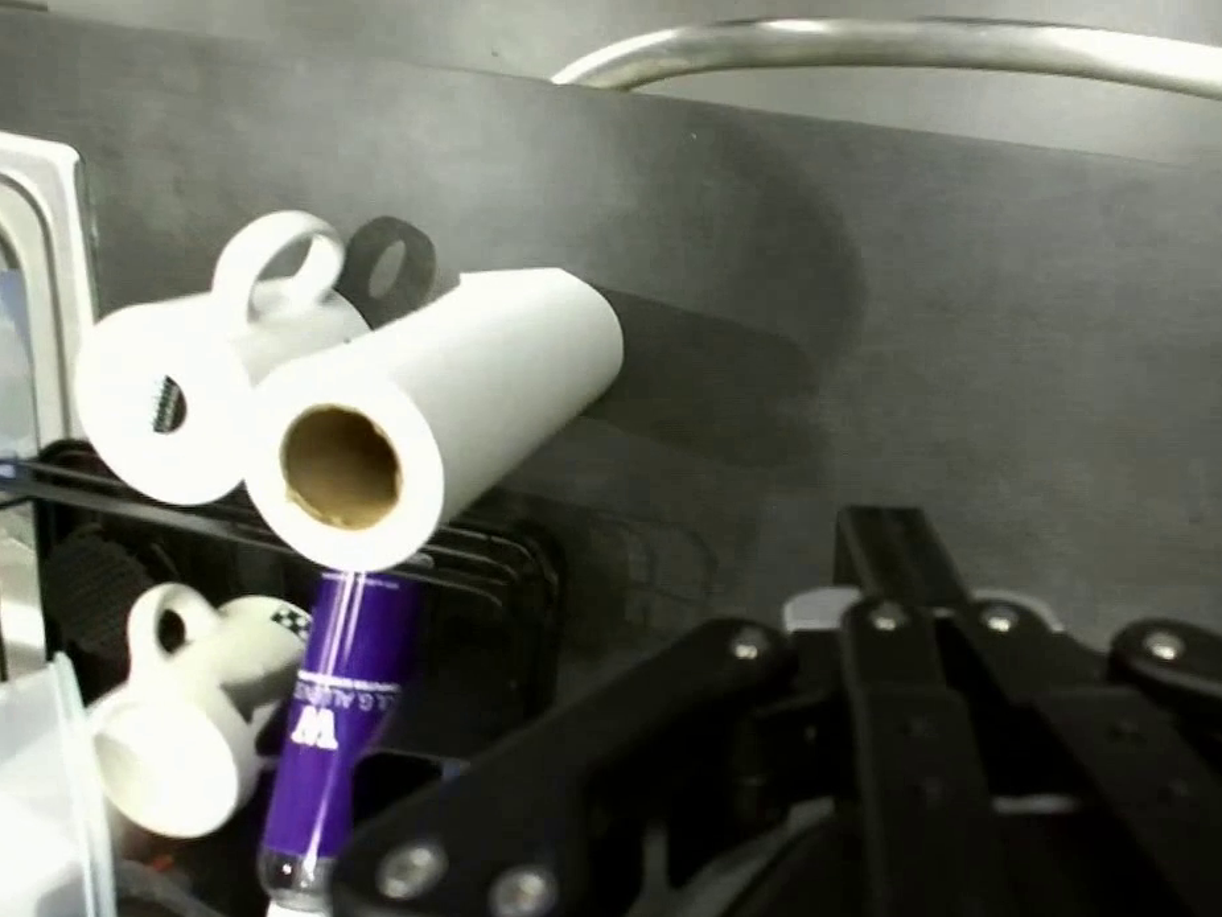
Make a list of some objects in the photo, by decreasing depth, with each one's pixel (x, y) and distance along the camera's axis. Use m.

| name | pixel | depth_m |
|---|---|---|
| purple bottle | [359, 648] | 0.436 |
| white mug | [173, 744] | 0.431 |
| white paper towel roll | [217, 345] | 0.405 |
| white paper towel roll | [363, 447] | 0.303 |

